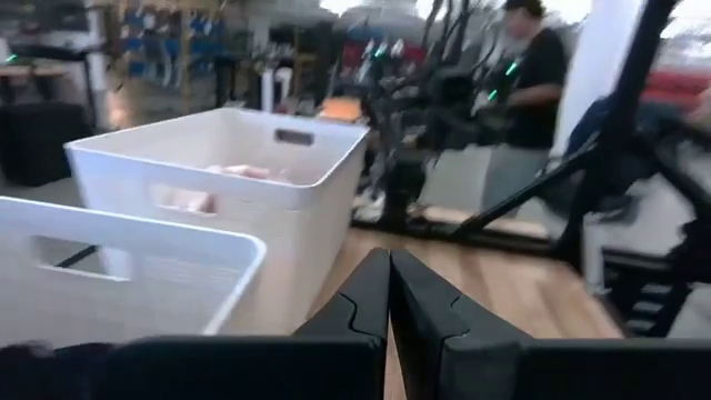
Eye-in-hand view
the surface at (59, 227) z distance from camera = 261 millimetres.
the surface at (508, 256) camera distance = 722 millimetres.
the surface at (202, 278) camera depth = 257 millimetres.
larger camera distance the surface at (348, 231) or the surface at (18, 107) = The surface at (18, 107).
